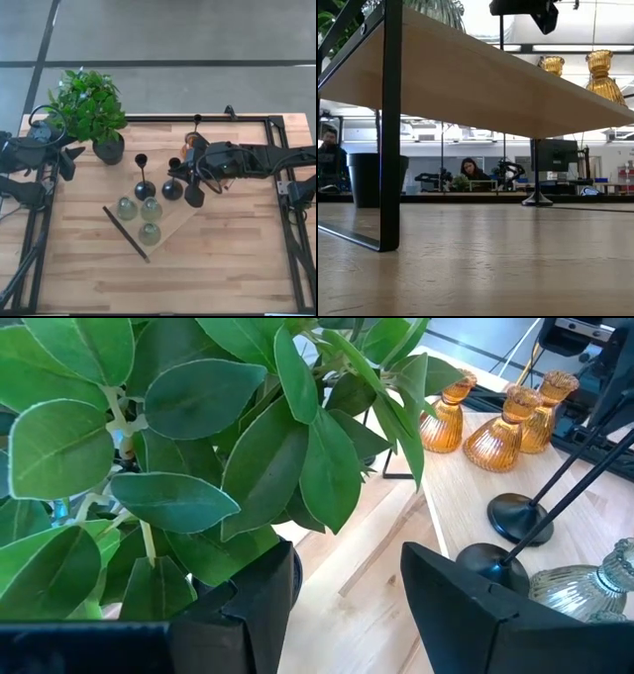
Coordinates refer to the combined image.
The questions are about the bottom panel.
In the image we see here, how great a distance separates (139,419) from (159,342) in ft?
0.08

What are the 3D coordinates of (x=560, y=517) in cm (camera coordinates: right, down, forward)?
(27.7, 2.1, 36.5)

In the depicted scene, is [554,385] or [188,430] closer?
[188,430]

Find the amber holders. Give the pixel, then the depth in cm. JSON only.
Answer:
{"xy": [495, 422], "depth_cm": 39.8}

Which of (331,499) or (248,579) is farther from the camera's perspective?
(331,499)

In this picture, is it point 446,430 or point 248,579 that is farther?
point 446,430

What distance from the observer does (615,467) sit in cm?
62.4

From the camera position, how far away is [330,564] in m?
0.48

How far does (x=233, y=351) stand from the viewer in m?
0.10

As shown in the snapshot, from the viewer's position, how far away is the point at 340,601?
44.4 cm

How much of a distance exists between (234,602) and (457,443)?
1.390 feet

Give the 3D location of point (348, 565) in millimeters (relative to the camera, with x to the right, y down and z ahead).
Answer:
(42, 100, 479)

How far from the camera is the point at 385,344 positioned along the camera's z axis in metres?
0.15

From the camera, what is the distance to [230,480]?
9.3 centimetres

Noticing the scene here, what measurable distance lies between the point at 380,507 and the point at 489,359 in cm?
280.3

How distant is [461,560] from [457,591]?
27.8 cm

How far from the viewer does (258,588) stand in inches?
2.80

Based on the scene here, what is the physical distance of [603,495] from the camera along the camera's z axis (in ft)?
1.95
